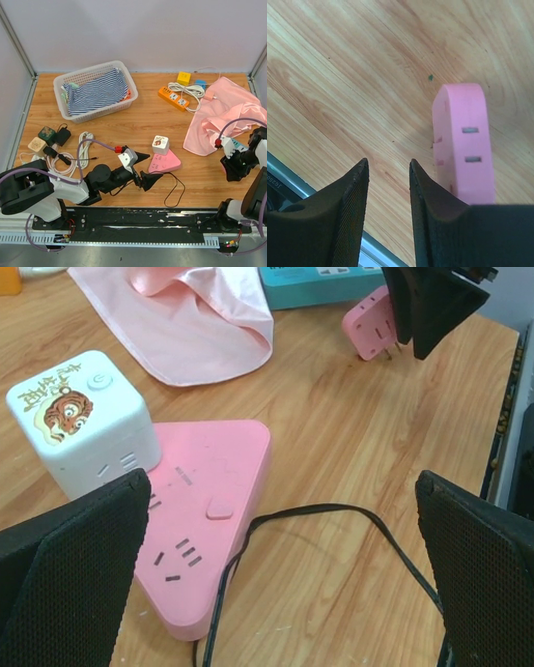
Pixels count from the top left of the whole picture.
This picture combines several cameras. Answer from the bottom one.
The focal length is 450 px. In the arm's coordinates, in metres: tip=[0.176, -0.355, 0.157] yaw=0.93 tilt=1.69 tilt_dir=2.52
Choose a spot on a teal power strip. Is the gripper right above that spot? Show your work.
Teal power strip: at (322, 274)
Spot straight below the gripper: (233, 644)
Error right in the picture ≈ 0.054 m
Error up in the picture ≈ 0.363 m
Picture right, in the arm's axes = (cos(yaw), sin(yaw)) = (cos(0.93), sin(0.93)) = (0.598, 0.802)
Picture up, in the arm's axes = (-sin(yaw), cos(yaw)) = (-0.802, 0.598)
Move = error right × picture right + error up × picture up = 0.054 × (0.598, 0.802) + 0.363 × (-0.802, 0.598) = (-0.259, 0.260) m
Target = tip + move = (0.176, -0.355) + (-0.259, 0.260) = (-0.083, -0.095) m
Distance to move = √((-0.259)² + 0.260²) = 0.367 m
Lined up (within 0.02 m)? 0.367 ≥ 0.02, so no
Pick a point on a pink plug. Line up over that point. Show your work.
Pink plug: at (372, 323)
Spot straight below the gripper: (233, 644)
Error right in the picture ≈ 0.099 m
Error up in the picture ≈ 0.284 m
Picture right, in the arm's axes = (cos(yaw), sin(yaw)) = (cos(0.93), sin(0.93)) = (0.598, 0.802)
Picture up, in the arm's axes = (-sin(yaw), cos(yaw)) = (-0.802, 0.598)
Move = error right × picture right + error up × picture up = 0.099 × (0.598, 0.802) + 0.284 × (-0.802, 0.598) = (-0.169, 0.249) m
Target = tip + move = (0.176, -0.355) + (-0.169, 0.249) = (0.007, -0.106) m
Distance to move = √((-0.169)² + 0.249²) = 0.301 m
Lined up to begin with (within 0.02 m)? 0.301 ≥ 0.02, so no
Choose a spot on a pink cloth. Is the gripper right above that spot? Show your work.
Pink cloth: at (188, 274)
Spot straight below the gripper: (233, 644)
Error right in the picture ≈ -0.083 m
Error up in the picture ≈ 0.320 m
Picture right, in the arm's axes = (cos(yaw), sin(yaw)) = (cos(0.93), sin(0.93)) = (0.598, 0.802)
Picture up, in the arm's axes = (-sin(yaw), cos(yaw)) = (-0.802, 0.598)
Move = error right × picture right + error up × picture up = -0.083 × (0.598, 0.802) + 0.320 × (-0.802, 0.598) = (-0.306, 0.125) m
Target = tip + move = (0.176, -0.355) + (-0.306, 0.125) = (-0.130, -0.230) m
Distance to move = √((-0.306)² + 0.125²) = 0.331 m
Lined up (within 0.02 m)? 0.331 ≥ 0.02, so no
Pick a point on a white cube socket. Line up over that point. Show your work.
White cube socket: at (78, 418)
Spot straight below the gripper: (233, 644)
Error right in the picture ≈ -0.094 m
Error up in the picture ≈ 0.064 m
Picture right, in the arm's axes = (cos(yaw), sin(yaw)) = (cos(0.93), sin(0.93)) = (0.598, 0.802)
Picture up, in the arm's axes = (-sin(yaw), cos(yaw)) = (-0.802, 0.598)
Move = error right × picture right + error up × picture up = -0.094 × (0.598, 0.802) + 0.064 × (-0.802, 0.598) = (-0.108, -0.037) m
Target = tip + move = (0.176, -0.355) + (-0.108, -0.037) = (0.068, -0.392) m
Distance to move = √((-0.108)² + (-0.037)²) = 0.114 m
Lined up to begin with (within 0.02 m)? 0.114 ≥ 0.02, so no
